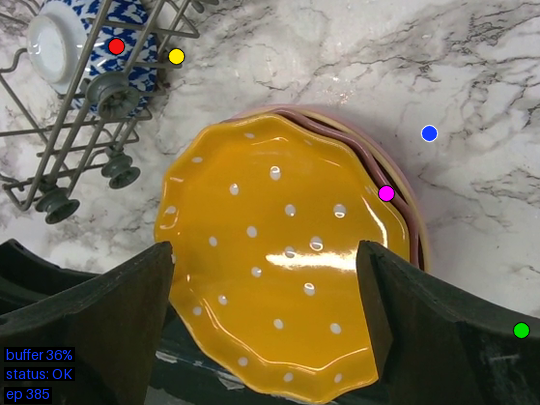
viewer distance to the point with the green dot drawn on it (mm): 61
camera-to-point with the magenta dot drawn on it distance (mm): 206
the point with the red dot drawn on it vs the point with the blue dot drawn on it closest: point with the blue dot drawn on it
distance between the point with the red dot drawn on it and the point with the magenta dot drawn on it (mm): 228
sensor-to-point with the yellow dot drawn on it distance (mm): 307
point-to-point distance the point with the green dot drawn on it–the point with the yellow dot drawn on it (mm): 306
